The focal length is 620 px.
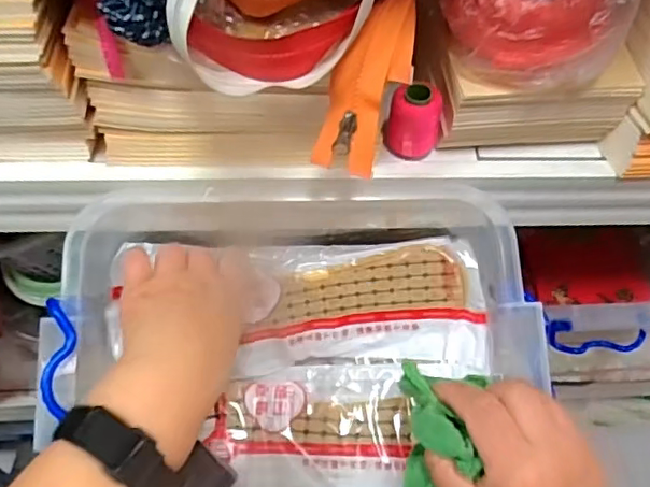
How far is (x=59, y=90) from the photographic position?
367mm

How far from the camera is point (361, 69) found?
13.86 inches

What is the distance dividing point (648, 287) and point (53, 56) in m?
0.624

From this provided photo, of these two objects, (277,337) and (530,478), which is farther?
(277,337)

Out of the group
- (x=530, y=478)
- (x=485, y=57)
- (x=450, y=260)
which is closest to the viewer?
(x=530, y=478)

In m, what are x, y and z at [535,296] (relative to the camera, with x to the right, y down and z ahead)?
(0.248, 0.062, 0.727)

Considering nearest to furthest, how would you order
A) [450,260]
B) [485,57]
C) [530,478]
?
[530,478] → [485,57] → [450,260]

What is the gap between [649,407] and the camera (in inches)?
38.84

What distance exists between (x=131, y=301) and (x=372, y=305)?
0.183 meters

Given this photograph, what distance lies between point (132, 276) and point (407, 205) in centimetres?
23.3

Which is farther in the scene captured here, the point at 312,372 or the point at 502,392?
the point at 312,372

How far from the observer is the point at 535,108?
0.410 meters

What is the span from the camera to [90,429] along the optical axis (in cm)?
31.3

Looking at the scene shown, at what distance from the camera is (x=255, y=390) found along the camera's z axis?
1.613 feet

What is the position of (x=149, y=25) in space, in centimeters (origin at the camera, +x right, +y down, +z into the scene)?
(-9.5, -11.9, 33.2)

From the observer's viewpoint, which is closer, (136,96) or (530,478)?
(530,478)

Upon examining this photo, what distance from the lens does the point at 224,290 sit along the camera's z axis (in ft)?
1.412

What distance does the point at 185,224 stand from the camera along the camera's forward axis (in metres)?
0.509

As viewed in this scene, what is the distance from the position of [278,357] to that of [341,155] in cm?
19.8

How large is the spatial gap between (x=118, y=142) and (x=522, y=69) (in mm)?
270

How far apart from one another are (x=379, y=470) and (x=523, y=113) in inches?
10.97

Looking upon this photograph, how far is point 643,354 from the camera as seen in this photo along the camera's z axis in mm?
742

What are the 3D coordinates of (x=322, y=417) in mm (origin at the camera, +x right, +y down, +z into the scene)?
(-2, 135, 483)
